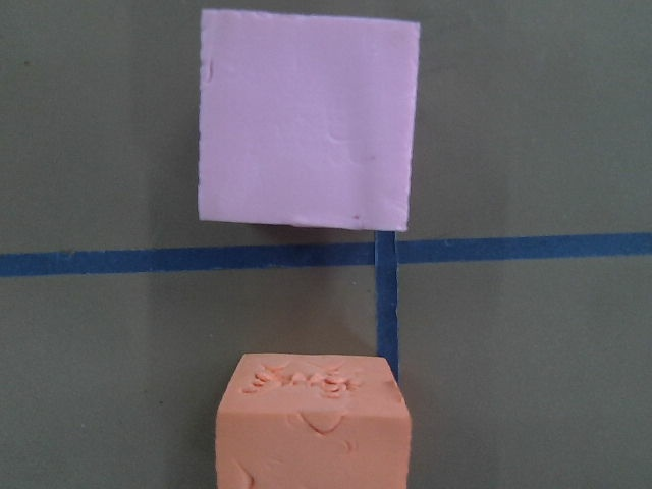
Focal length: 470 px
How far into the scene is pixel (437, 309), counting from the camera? ~20.6 centimetres
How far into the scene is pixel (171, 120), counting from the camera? ~19.3 centimetres
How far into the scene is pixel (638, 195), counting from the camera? ~20.5 centimetres
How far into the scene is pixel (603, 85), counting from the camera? ~19.9 centimetres
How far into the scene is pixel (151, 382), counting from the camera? ~20.3 centimetres
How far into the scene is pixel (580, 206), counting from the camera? ~20.5 centimetres
